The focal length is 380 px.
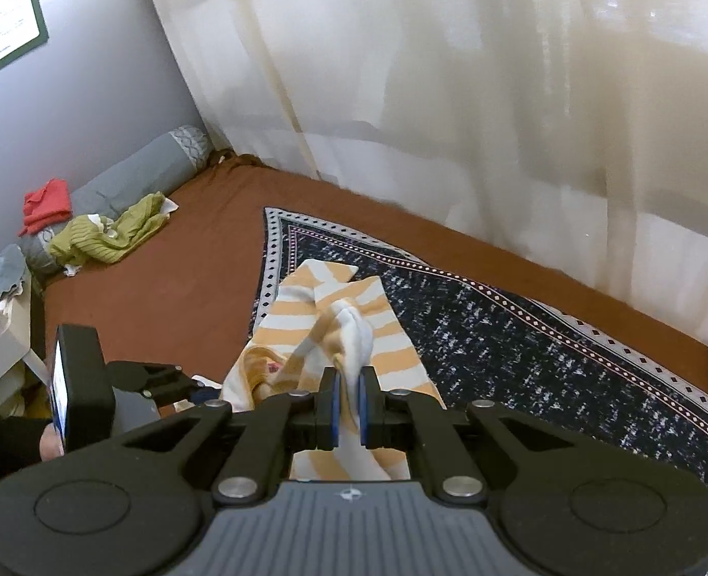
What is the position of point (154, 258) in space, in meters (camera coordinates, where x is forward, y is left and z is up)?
(0.680, 0.393, 0.058)

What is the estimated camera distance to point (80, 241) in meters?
0.685

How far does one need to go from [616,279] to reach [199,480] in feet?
1.611

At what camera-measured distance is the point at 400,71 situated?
457 mm

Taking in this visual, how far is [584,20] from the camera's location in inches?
9.58

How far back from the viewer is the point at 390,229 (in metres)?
0.602

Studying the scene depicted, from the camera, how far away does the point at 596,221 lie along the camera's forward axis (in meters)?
0.381

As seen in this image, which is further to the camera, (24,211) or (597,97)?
(24,211)

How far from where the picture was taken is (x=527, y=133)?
0.384m

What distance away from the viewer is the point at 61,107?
2.367 feet

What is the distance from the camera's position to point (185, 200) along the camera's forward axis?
86.5cm

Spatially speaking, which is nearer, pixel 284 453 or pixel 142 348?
pixel 284 453

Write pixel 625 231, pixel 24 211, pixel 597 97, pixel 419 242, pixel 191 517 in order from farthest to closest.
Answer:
pixel 24 211, pixel 419 242, pixel 625 231, pixel 597 97, pixel 191 517

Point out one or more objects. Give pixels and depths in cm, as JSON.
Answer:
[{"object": "rug", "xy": [520, 336], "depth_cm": 38.7}, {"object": "shirt", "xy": [392, 336], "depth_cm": 41.3}, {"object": "grey bolster", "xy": [147, 172], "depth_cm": 89.1}, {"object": "red garment", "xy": [47, 205], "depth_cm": 72.9}, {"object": "green garment", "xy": [106, 234], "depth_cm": 73.8}]

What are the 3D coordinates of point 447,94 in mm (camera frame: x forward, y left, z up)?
(429, -120, 243)

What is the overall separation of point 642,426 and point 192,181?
1.085 metres

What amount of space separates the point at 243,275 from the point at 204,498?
1.781 feet

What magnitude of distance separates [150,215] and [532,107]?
0.779 m
